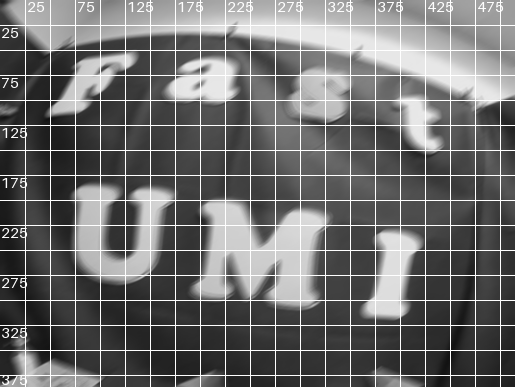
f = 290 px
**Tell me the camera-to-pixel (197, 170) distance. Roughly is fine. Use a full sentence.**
In this image, the depth of pixel (197, 170) is roughly 86cm.

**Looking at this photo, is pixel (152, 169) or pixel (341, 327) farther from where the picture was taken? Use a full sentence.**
Of the pair pixel (152, 169) and pixel (341, 327), the one farther out is pixel (152, 169).

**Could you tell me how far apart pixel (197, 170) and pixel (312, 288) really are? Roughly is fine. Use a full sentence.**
In the real scene, pixel (197, 170) and pixel (312, 288) are separated by 51cm, point to point.

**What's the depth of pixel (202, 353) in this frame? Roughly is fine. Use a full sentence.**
Pixel (202, 353) is at a depth of 70cm.

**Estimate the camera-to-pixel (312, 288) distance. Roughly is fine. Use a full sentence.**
Seen from the camera, pixel (312, 288) lies at a depth of 76cm.

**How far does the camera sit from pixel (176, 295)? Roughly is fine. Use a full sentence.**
Pixel (176, 295) has a depth from the camera of 76cm.

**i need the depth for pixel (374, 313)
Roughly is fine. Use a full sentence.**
The range from the camera to pixel (374, 313) is 73cm.

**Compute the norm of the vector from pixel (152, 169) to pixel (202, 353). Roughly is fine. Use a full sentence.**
From pixel (152, 169) to pixel (202, 353) it is 64cm.

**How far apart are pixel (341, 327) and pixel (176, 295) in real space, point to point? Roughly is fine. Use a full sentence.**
In the real scene, pixel (341, 327) and pixel (176, 295) are separated by 49cm, point to point.

